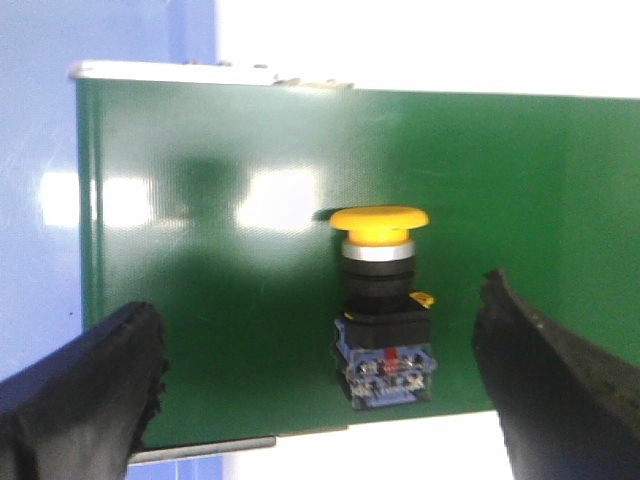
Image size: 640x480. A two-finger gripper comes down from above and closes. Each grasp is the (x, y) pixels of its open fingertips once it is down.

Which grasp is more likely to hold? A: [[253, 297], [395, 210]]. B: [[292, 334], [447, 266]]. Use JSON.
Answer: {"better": "B", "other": "finger_hits_object"}

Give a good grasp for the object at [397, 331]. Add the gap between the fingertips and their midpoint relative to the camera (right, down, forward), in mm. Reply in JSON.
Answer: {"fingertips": [[308, 305], [437, 293]], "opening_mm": 55, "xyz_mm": [22, 33, 202]}

